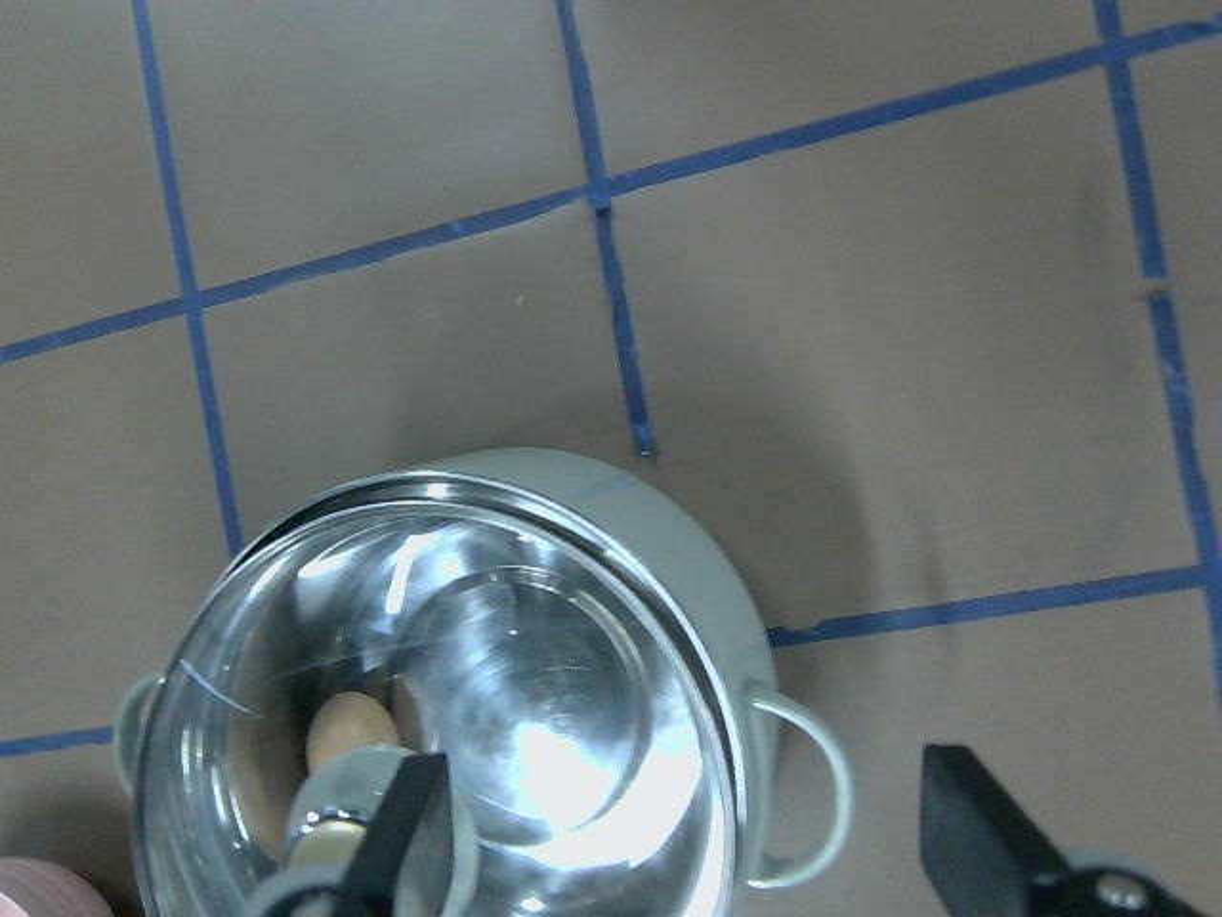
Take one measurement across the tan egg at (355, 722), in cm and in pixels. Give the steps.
Actual size: about 3.7 cm
Opposite edges: (307, 739), (386, 712)
Apparent size = sqrt((386 - 307)^2 + (739 - 712)^2) = 83 px
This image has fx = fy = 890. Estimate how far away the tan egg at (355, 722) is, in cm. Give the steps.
Distance = focal length * actual size / apparent size = 890 * 3.7 / 83 = 39.7 cm
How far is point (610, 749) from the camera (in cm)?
42.1
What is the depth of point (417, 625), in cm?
44.0
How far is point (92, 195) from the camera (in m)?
0.518
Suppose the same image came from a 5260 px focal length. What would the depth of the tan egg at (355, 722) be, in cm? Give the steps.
Distance = focal length * actual size / apparent size = 5260 * 3.7 / 83 = 234.5 cm
